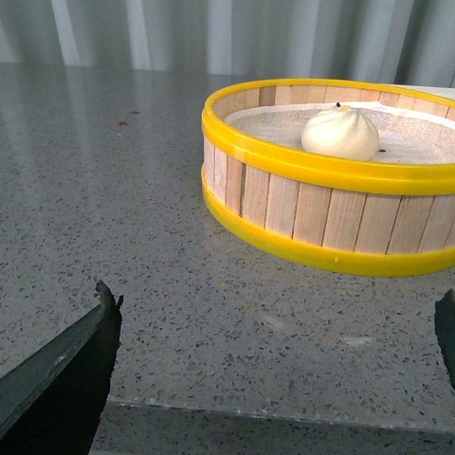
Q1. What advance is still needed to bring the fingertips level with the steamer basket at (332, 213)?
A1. Roughly 10.3 cm.

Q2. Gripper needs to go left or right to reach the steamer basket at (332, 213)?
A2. Right, no doubt.

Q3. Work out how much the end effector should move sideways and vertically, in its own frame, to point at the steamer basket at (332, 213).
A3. The gripper should go 4.0 cm right and 2.3 cm down.

